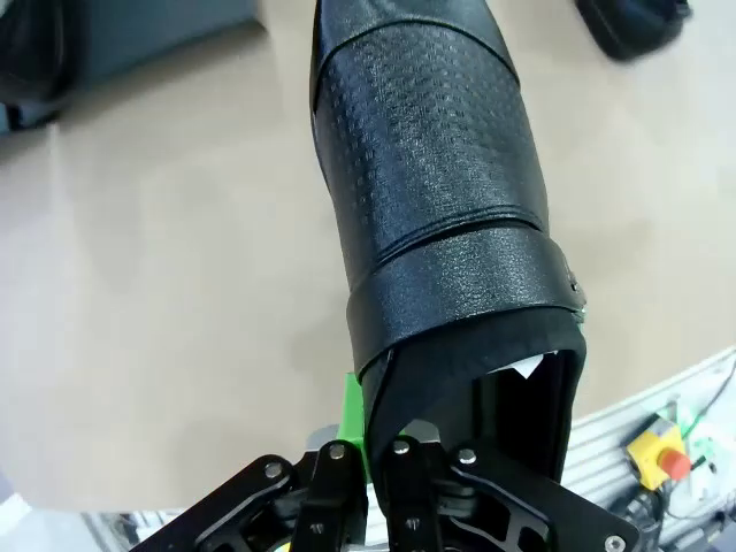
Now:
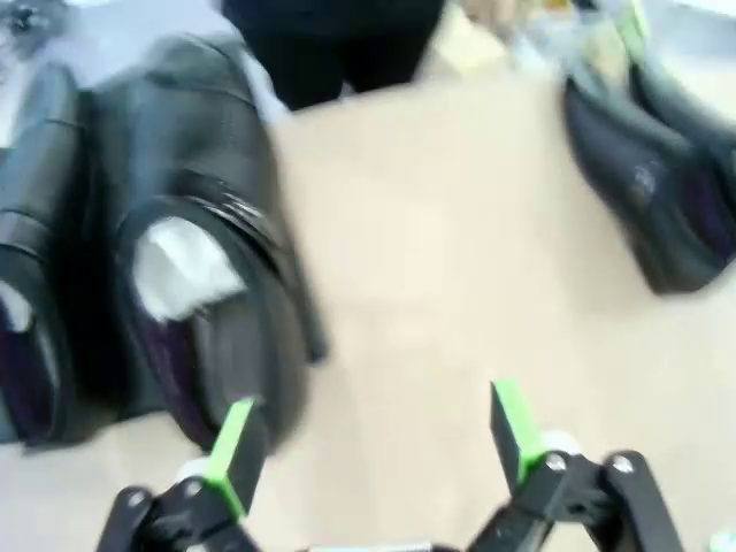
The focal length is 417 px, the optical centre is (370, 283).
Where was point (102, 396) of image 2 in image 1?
[50, 50]
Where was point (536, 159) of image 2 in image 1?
out of view
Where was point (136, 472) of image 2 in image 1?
[70, 181]
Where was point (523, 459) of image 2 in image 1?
on the gripper
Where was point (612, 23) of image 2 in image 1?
out of view
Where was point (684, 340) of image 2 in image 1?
[639, 110]
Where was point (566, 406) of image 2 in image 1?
hidden
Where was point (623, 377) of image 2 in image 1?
[568, 118]
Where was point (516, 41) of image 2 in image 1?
out of view
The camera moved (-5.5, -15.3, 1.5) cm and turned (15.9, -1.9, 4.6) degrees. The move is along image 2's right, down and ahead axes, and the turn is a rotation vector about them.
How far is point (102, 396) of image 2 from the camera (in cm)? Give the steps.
Match in image 1: (50, 50)
Lens distortion: too large to triangulate
Depth ≈ 21.6 cm
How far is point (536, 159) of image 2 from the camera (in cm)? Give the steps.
Match in image 1: out of view, so can't triangulate
Depth ≈ 36.6 cm
